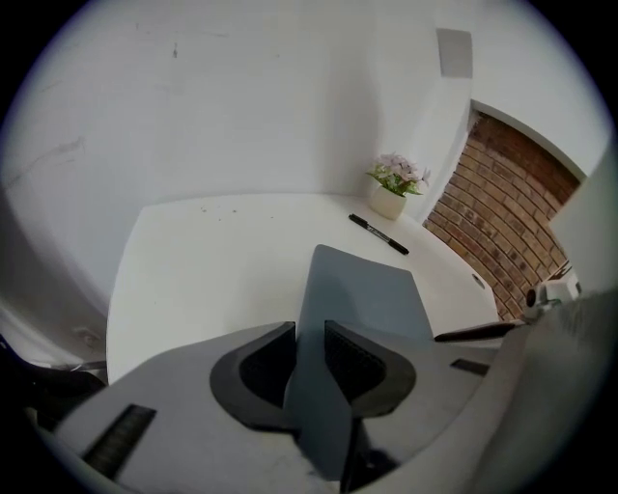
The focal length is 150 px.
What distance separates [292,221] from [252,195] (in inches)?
4.84

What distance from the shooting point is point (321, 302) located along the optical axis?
5.40 inches

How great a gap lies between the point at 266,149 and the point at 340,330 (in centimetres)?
32.7

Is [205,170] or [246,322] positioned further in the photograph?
[205,170]

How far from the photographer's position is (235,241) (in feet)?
0.589

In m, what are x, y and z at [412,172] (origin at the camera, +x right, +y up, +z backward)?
(0.316, 0.228, -0.368)

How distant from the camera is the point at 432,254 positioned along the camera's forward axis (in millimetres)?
327

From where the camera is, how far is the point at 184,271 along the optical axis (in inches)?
4.91

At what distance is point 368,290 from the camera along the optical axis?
0.156 metres

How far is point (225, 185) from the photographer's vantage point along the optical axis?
0.855ft

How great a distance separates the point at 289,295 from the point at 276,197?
0.800 feet

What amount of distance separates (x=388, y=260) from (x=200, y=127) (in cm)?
40.4

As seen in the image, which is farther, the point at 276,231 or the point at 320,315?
the point at 276,231

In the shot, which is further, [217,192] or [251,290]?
[217,192]

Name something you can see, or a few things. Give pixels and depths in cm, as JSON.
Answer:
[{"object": "small potted plant", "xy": [395, 182], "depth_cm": 37.9}, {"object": "cover", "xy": [362, 289], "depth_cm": 15.5}]

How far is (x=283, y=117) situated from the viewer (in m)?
0.232

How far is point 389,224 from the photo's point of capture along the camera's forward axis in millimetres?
392

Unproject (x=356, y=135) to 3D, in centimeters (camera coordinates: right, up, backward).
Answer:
(13.1, 31.3, -34.5)
